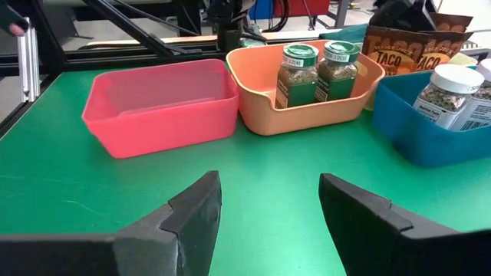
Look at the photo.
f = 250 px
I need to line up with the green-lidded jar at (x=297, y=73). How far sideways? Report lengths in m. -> 0.049 metres right
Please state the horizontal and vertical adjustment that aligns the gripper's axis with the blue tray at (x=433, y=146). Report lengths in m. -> 0.200 metres right and 0.050 metres down
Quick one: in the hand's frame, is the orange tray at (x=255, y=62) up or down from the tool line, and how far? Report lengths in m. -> 0.031 metres up
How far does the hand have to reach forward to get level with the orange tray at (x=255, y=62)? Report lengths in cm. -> 32.8 centimetres
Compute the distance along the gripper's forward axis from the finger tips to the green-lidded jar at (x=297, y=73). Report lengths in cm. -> 22.2 centimetres
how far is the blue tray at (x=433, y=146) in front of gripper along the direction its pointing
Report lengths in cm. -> 16.4 centimetres
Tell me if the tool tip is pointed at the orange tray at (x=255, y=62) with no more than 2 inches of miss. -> yes
